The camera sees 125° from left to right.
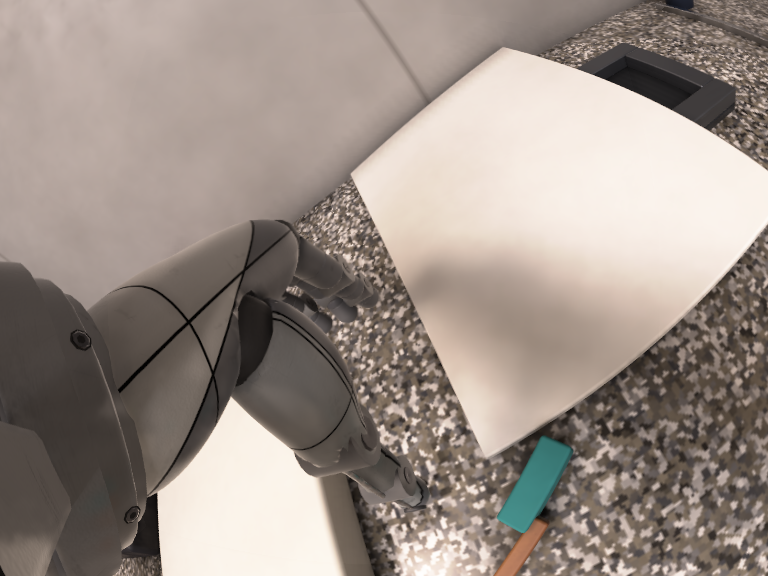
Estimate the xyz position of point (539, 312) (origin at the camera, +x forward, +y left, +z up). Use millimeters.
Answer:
(197, -93, -15)

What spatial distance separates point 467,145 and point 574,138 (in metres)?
0.105

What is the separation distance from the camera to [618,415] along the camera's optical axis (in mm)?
154

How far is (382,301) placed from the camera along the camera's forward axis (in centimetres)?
29.5

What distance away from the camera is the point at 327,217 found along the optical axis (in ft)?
1.359

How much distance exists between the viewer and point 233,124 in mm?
343

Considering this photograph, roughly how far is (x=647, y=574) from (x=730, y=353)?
0.419ft

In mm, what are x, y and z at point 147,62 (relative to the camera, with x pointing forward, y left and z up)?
(258, 250, 238)

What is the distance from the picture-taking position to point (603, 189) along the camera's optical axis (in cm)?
19.9

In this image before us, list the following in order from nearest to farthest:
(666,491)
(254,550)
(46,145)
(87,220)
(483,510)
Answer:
(666,491)
(483,510)
(254,550)
(46,145)
(87,220)

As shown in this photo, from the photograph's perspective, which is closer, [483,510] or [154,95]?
[483,510]

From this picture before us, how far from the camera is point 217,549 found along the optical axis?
0.668ft

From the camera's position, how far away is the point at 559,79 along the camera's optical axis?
0.874 feet

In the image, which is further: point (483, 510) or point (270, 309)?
point (483, 510)

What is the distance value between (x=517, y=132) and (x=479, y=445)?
25.2cm

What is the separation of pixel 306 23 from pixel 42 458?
400 millimetres

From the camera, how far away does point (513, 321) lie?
206 millimetres

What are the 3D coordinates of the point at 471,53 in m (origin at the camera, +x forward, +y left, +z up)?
(0.355, -0.107, 0.286)

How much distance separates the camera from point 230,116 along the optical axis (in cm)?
33.5

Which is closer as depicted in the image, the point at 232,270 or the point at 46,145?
the point at 232,270

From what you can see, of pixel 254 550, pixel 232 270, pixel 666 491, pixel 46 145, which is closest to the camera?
pixel 232 270

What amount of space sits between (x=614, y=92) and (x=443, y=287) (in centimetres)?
22.6

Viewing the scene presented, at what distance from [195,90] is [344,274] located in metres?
0.303
